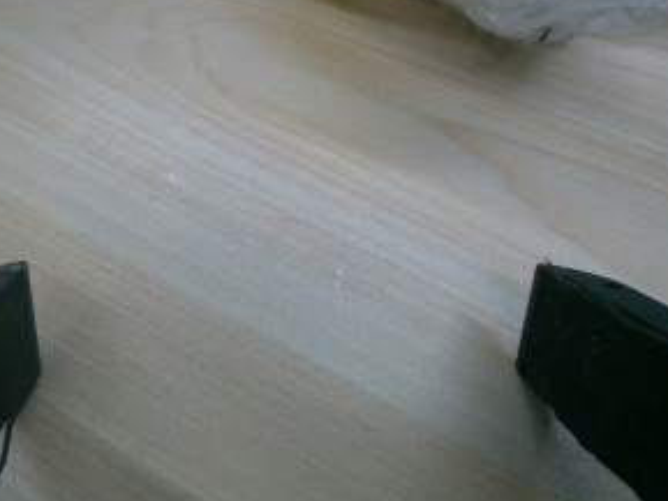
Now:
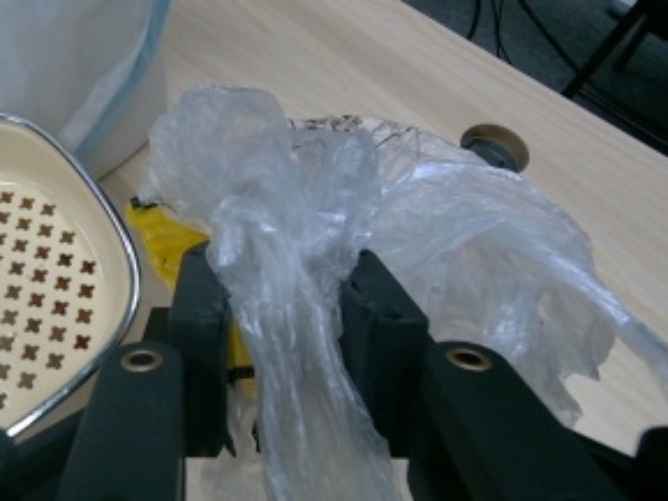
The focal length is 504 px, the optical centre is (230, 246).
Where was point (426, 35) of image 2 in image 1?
out of view
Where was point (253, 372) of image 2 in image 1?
moved
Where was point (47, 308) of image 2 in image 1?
out of view
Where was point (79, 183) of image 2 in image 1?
out of view
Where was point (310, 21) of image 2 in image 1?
out of view
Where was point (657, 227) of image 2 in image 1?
out of view
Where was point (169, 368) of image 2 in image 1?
on the gripper
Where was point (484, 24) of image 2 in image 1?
out of view
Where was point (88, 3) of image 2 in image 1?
out of view
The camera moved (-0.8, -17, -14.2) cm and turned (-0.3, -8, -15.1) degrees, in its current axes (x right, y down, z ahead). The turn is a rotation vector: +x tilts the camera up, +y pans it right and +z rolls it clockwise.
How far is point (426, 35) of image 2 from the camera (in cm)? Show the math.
Same point in image 1: out of view, so can't triangulate
Depth by eye ~ 42.9 cm
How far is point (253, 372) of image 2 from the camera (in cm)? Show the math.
Same point in image 1: it moved, so can't triangulate
Depth by eye ~ 8.8 cm
